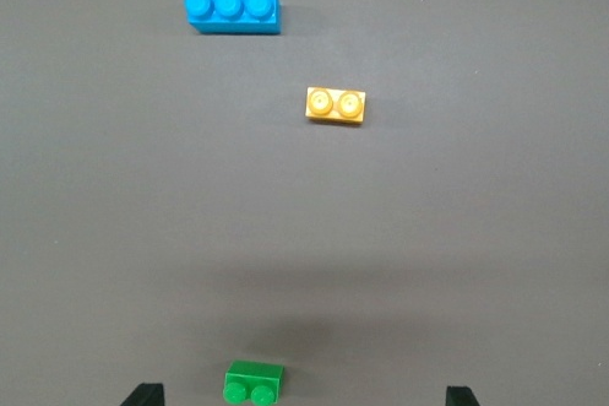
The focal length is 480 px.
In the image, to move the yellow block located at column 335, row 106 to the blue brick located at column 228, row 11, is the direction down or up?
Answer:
up
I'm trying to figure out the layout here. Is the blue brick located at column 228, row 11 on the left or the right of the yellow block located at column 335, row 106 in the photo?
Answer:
left
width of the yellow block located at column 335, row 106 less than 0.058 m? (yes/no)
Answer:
yes
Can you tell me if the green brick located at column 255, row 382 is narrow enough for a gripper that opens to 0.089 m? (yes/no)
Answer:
yes
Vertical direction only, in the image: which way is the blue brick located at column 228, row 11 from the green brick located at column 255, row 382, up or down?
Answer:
up
